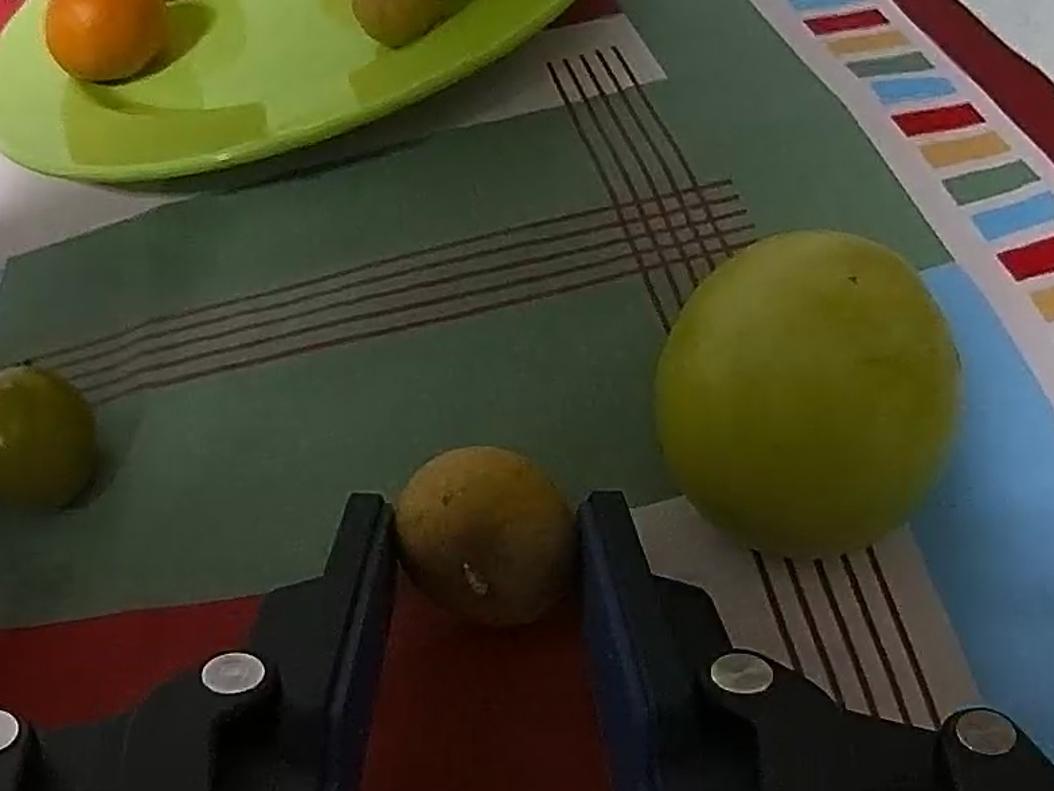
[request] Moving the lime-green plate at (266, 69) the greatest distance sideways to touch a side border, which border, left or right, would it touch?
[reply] right
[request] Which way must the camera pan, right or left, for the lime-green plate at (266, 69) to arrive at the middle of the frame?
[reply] left
